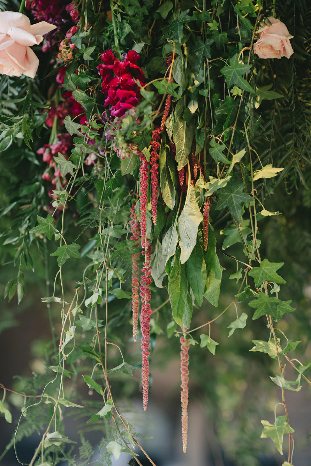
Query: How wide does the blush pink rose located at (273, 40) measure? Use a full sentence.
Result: From the image, the width of the blush pink rose located at (273, 40) is estimated at 54 millimetres.
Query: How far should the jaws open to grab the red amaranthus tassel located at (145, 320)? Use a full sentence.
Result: Side to side, the width of the red amaranthus tassel located at (145, 320) is about 12 millimetres.
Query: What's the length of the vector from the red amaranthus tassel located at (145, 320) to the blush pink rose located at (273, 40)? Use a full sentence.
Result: The real-world distance between the red amaranthus tassel located at (145, 320) and the blush pink rose located at (273, 40) is approximately 415 millimetres.
